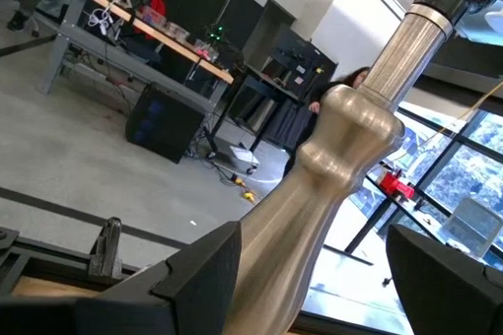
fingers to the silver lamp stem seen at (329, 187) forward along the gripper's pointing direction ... 30 millimetres
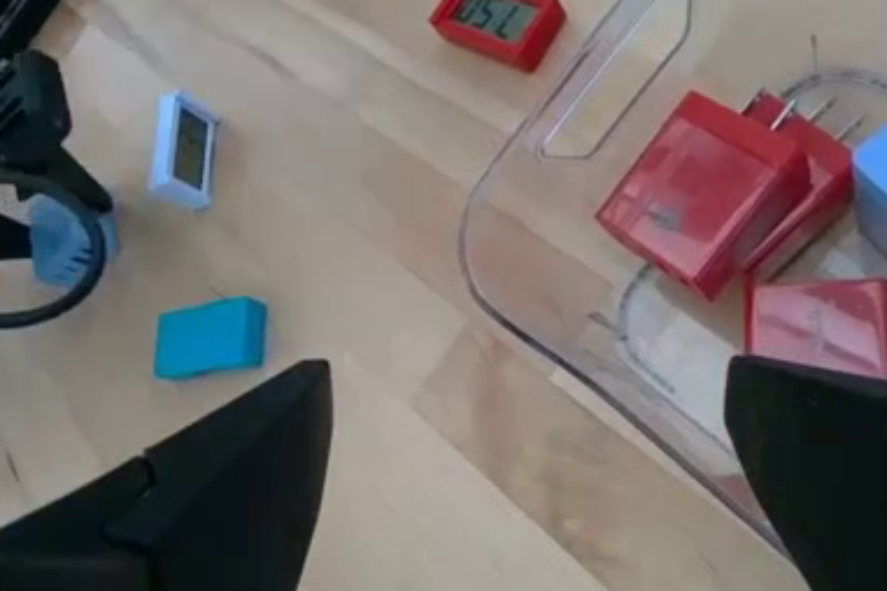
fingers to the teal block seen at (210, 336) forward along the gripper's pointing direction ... 250 millimetres
